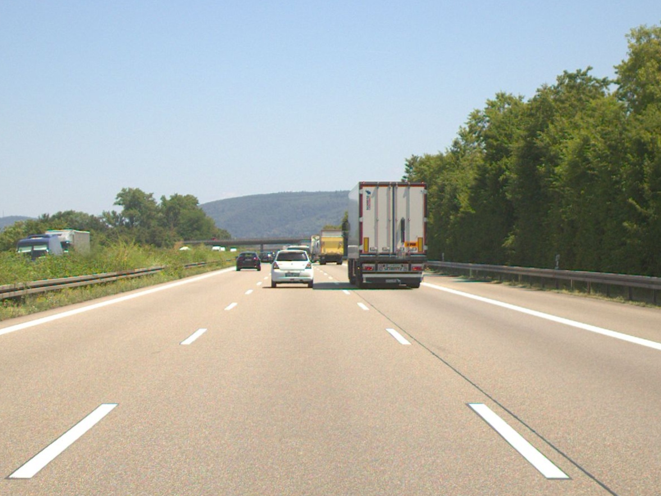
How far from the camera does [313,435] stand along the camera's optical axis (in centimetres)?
1561

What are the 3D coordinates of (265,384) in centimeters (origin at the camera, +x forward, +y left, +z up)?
(2113, 71, -149)

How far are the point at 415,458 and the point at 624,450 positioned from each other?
5.63 ft

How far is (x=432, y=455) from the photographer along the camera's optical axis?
1429 cm

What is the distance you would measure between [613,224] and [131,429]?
198 ft

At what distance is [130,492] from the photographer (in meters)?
12.0

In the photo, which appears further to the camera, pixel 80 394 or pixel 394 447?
pixel 80 394

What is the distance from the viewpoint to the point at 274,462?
13633 mm

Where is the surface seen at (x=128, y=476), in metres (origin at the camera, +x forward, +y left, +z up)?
(12.92, 1.36, -1.53)

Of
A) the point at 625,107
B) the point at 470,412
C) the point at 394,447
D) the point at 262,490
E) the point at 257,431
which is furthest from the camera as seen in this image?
the point at 625,107

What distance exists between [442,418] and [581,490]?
16.6 feet

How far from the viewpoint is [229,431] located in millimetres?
15972

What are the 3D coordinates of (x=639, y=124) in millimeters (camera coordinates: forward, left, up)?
(71644, -11480, 4566)

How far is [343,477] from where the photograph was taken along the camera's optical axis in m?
12.8

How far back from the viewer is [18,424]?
16593 millimetres

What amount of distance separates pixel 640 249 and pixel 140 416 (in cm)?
5159

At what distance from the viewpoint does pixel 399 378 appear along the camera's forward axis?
22313 millimetres

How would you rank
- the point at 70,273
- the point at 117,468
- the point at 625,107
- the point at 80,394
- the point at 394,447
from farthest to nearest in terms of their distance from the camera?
the point at 625,107 > the point at 70,273 > the point at 80,394 > the point at 394,447 > the point at 117,468

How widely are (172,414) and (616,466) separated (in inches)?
209

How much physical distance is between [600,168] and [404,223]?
9307mm

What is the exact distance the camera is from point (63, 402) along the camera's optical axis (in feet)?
62.1

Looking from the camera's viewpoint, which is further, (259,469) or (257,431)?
(257,431)

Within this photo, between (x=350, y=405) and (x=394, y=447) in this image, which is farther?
(x=350, y=405)
